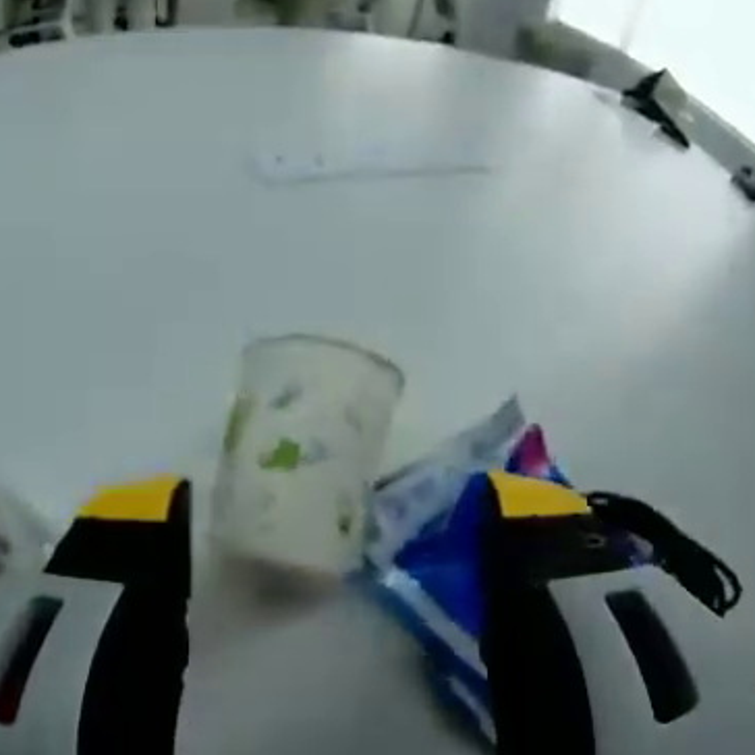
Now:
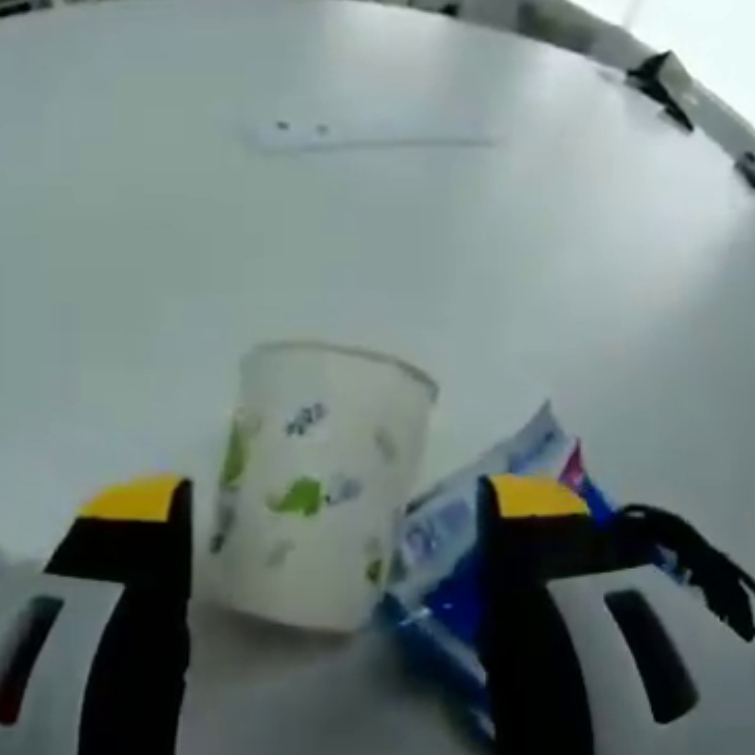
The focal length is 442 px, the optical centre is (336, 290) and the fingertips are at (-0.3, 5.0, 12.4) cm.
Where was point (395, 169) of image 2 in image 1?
[389, 194]
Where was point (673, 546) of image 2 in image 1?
[646, 535]
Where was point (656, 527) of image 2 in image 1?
[626, 517]
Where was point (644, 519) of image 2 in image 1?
[608, 506]
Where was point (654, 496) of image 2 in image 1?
[630, 488]
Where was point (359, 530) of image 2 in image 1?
[332, 486]
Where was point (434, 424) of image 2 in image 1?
[399, 408]
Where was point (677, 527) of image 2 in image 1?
[645, 515]
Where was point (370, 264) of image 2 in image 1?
[362, 278]
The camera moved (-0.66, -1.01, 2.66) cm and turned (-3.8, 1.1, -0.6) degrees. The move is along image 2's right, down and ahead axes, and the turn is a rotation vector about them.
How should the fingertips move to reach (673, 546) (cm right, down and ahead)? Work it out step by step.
Same point in image 1: (646, 535)
Lens distortion: too large to triangulate
Depth ≈ 14.8 cm
Right of the camera ≈ 17.5 cm
Down from the camera ≈ 13.3 cm
From the fingertips = (right, down, depth) − fingertips = (17.5, 13.3, 14.8) − (-0.3, 5.0, 12.4) = (17.8, 8.3, 2.4) cm
Between the fingers? no
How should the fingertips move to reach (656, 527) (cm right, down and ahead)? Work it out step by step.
Same point in image 1: (626, 517)
Lens distortion: too large to triangulate
Depth ≈ 15.2 cm
Right of the camera ≈ 16.0 cm
Down from the camera ≈ 11.9 cm
From the fingertips = (right, down, depth) − fingertips = (16.0, 11.9, 15.2) − (-0.3, 5.0, 12.4) = (16.3, 6.9, 2.8) cm
Between the fingers? no
